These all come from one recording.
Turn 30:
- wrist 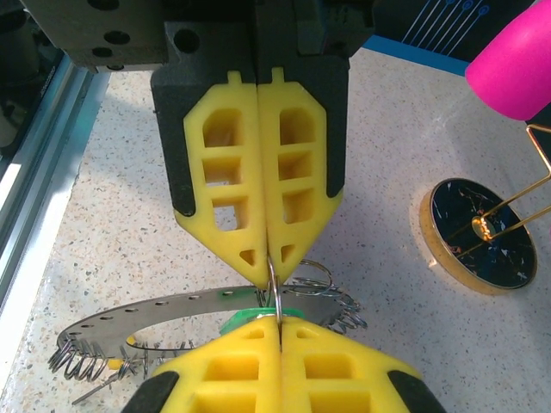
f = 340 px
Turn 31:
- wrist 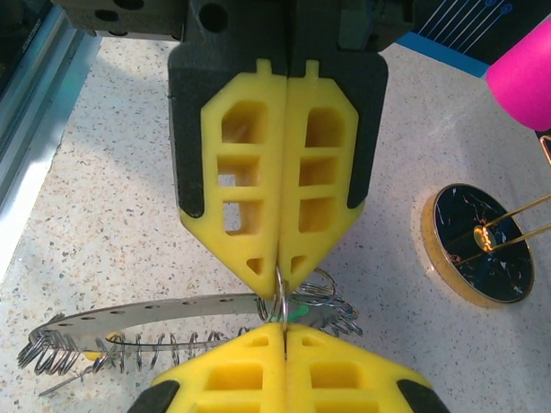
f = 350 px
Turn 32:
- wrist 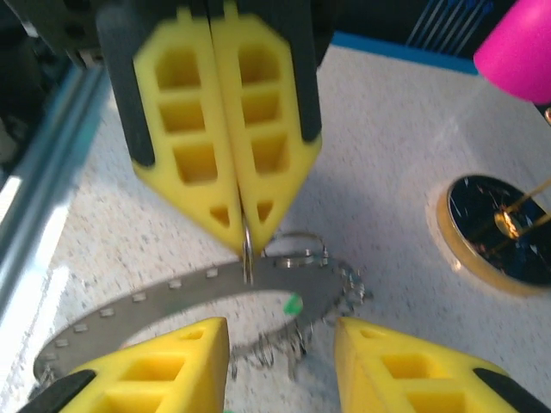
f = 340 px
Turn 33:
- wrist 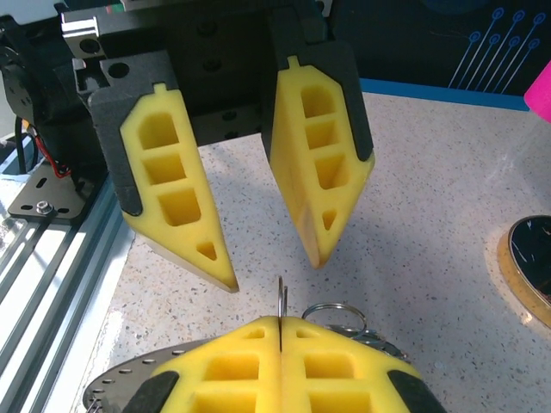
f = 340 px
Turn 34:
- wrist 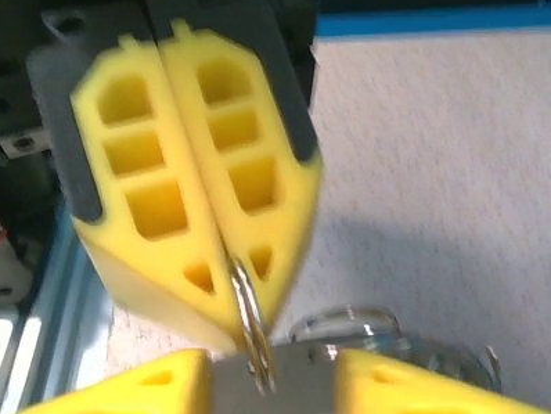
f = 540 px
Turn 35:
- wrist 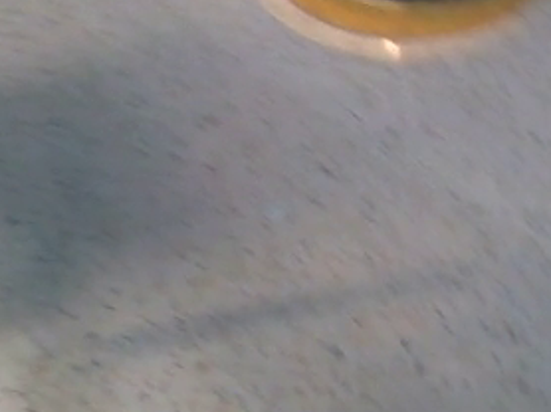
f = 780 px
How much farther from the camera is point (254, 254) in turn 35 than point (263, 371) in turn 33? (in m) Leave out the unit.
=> 0.262
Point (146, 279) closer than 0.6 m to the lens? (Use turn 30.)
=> yes
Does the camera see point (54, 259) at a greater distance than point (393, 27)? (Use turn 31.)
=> yes
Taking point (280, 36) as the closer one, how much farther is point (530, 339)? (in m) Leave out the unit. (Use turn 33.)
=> 0.198
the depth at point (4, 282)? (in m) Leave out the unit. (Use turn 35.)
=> 0.319
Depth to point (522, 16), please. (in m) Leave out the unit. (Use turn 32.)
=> 0.280
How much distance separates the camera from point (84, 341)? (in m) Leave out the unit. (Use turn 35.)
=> 0.301
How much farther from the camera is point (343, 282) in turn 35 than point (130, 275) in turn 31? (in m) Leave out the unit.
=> 0.044
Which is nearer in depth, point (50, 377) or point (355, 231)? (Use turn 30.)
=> point (50, 377)
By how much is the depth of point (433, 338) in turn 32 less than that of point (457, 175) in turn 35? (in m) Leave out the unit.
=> 0.046
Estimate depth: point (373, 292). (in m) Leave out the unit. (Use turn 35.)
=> 0.313
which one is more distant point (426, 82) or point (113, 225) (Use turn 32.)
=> point (426, 82)
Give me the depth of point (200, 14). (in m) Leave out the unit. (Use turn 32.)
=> 0.084
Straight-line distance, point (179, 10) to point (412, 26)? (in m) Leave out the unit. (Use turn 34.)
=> 0.581
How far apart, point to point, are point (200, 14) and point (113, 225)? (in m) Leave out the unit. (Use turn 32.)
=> 0.252
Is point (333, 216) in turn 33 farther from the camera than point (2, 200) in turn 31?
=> no
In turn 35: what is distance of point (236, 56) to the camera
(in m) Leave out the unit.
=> 0.403
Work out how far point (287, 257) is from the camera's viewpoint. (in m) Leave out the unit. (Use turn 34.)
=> 0.103
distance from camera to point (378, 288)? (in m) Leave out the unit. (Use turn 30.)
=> 0.349
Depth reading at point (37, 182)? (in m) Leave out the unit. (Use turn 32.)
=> 0.312
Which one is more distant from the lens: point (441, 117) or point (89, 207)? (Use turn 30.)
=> point (441, 117)
